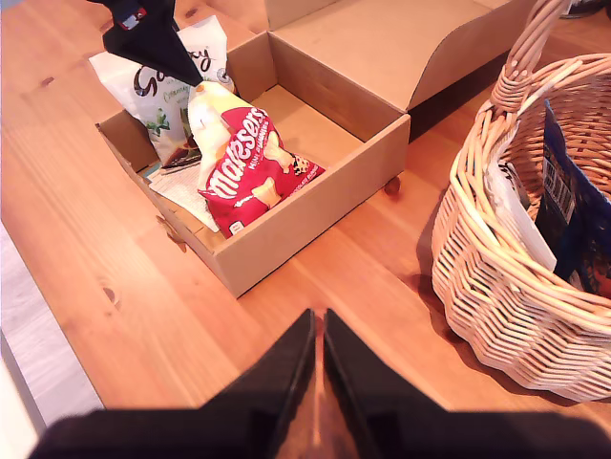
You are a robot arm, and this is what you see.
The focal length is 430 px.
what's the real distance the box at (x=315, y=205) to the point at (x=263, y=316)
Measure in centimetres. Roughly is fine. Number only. 10
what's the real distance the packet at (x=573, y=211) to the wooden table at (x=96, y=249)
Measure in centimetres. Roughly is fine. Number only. 38
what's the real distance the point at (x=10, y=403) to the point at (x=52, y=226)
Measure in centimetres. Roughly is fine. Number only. 17
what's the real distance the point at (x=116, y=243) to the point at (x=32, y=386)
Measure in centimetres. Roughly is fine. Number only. 13
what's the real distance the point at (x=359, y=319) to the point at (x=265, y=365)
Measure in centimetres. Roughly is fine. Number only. 25
